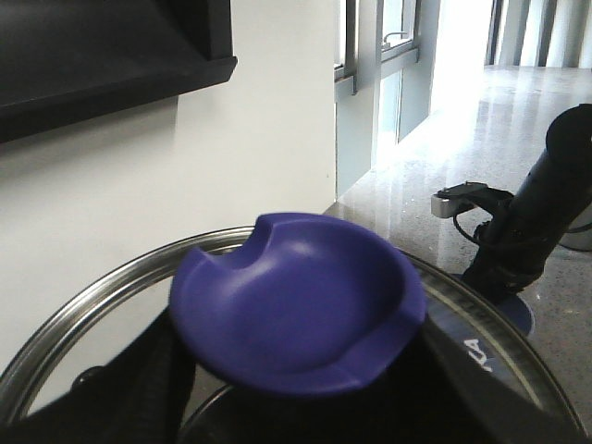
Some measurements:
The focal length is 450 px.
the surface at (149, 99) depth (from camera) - 36.0 centimeters
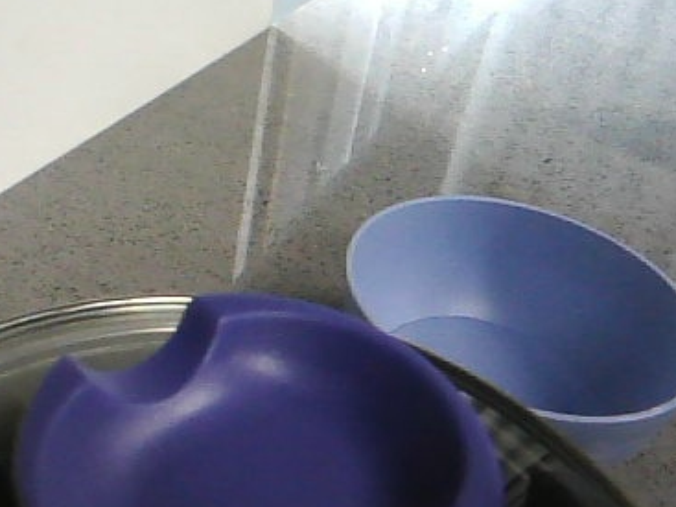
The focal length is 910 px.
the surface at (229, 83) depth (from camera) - 64.9 centimeters
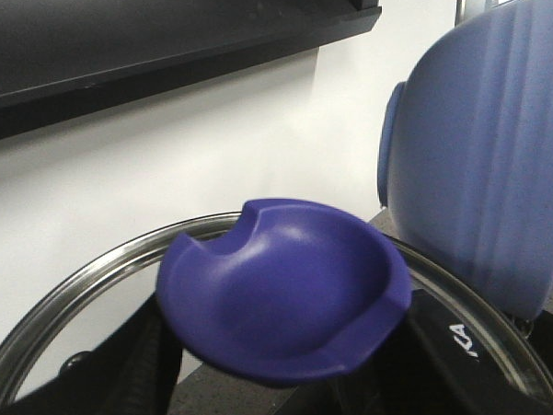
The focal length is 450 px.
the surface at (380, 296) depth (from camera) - 11.1 centimeters
